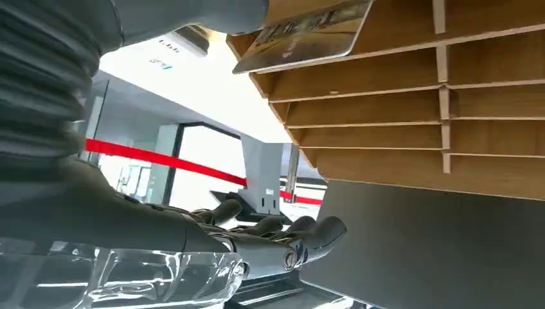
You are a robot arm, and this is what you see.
Depth estimate for the card seen at [302, 35], please. Use m.
Answer: The card seen at [302, 35] lies at roughly 0.121 m from the camera.
How far from the camera would you say the spot at pixel [452, 168] is (m)?
Answer: From the lens, the spot at pixel [452, 168] is about 0.188 m away.
Based on this photo, what's the distance between the card seen at [302, 35] and the spot at pixel [369, 173] (m)?
Answer: distance from the card seen at [302, 35] to the spot at pixel [369, 173] is roughly 0.131 m
